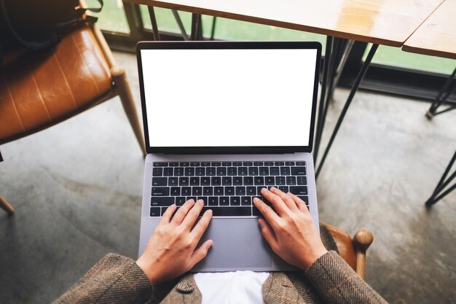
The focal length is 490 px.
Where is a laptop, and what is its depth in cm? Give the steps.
Pixel: (226, 138)
Endpoints: (224, 269), (229, 41)
Apparent size = √((229 - 224)² + (269 - 41)²) = 228 px
Real size ≈ 39.2 cm
Depth = focal length · real size / apparent size = 490 · 39.2 / 228 = 84.2 cm
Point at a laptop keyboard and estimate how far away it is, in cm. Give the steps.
Pixel: (224, 184)
Endpoints: (153, 189), (306, 180)
Apparent size = √((306 - 153)² + (189 - 180)²) = 153 px
Real size ≈ 26.8 cm
Depth = focal length · real size / apparent size = 490 · 26.8 / 153 = 85.8 cm
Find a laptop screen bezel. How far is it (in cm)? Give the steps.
Pixel: (225, 47)
Endpoints: (139, 88), (317, 95)
Apparent size = √((317 - 139)² + (95 - 88)²) = 178 px
Real size ≈ 28.6 cm
Depth = focal length · real size / apparent size = 490 · 28.6 / 178 = 78.7 cm
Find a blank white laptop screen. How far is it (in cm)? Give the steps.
Pixel: (228, 97)
Endpoints: (145, 97), (312, 95)
Apparent size = √((312 - 145)² + (97 - 95)²) = 167 px
Real size ≈ 28.7 cm
Depth = focal length · real size / apparent size = 490 · 28.7 / 167 = 84.2 cm
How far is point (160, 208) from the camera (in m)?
0.835
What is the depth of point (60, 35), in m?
1.075
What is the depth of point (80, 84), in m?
1.048
